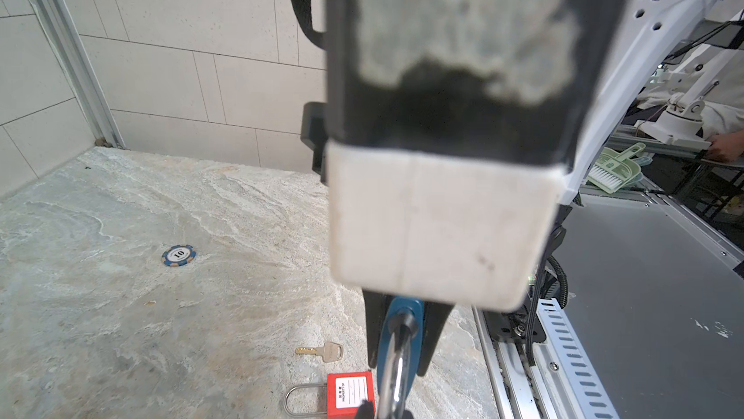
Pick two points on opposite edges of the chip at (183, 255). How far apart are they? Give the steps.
Actual size ≈ 4.4 cm
Opposite edges: (162, 255), (195, 255)
Apparent size = 195 - 162 = 33 px
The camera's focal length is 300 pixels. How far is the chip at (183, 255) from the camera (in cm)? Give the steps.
Distance from the camera = focal length × actual size / apparent size = 300 × 4.4 / 33 = 40.0 cm
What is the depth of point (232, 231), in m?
0.463
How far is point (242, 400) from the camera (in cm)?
29.0
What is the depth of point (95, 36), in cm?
54.0
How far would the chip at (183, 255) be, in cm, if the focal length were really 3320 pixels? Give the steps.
Distance from the camera = focal length × actual size / apparent size = 3320 × 4.4 / 33 = 442.7 cm
